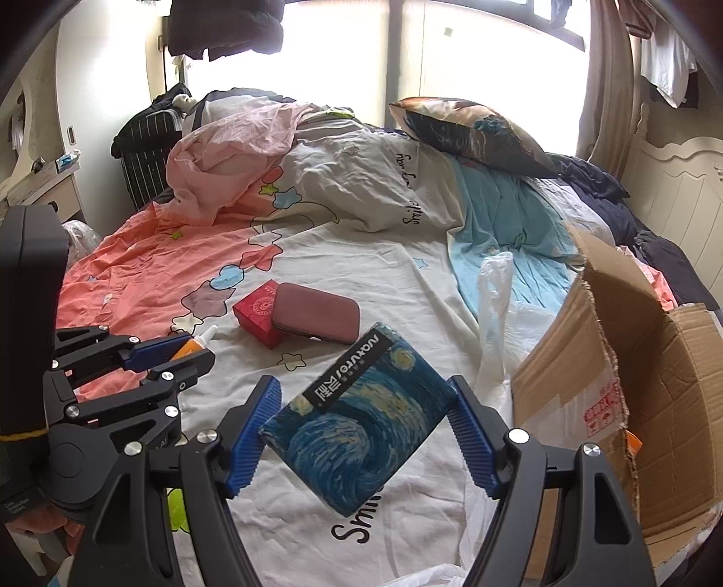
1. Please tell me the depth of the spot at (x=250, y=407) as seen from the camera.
The spot at (x=250, y=407) sits about 9.1 cm away.
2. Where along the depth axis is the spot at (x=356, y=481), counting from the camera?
The spot at (x=356, y=481) sits about 8.2 cm away.
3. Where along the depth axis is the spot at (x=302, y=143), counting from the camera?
Its depth is about 52.3 cm.
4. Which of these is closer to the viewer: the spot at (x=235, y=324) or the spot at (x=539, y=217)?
It's the spot at (x=235, y=324).
